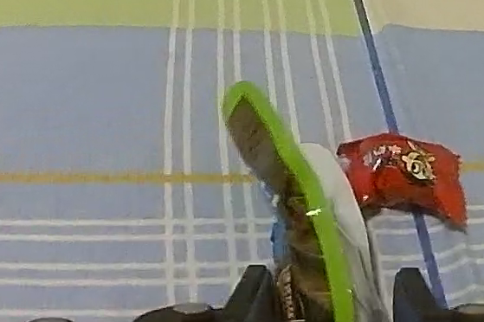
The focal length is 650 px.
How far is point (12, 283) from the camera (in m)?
0.16
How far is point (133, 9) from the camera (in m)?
0.24
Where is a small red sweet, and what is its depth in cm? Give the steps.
Pixel: (394, 171)
Edge pixels: (398, 206), (410, 139)
Span in pixels = sqrt((410 - 398)**2 + (206 - 139)**2) = 68 px
True span ~ 2.1 cm
Distance from the camera = focal length * true span / span in pixels = 650 * 2.1 / 68 = 20.1 cm
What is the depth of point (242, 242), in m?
0.18
